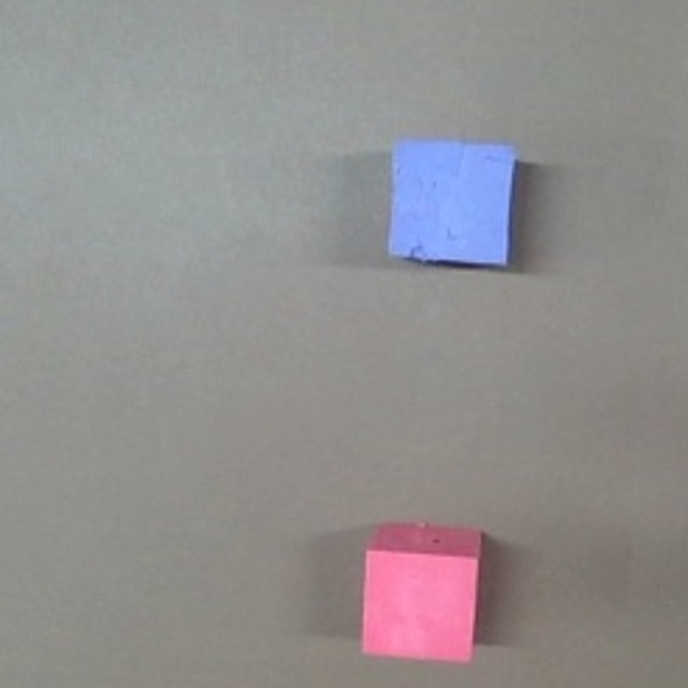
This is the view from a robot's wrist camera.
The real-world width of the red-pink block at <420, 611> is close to 60mm.
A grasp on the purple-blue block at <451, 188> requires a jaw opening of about 58mm.
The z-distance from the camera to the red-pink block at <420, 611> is 586mm.
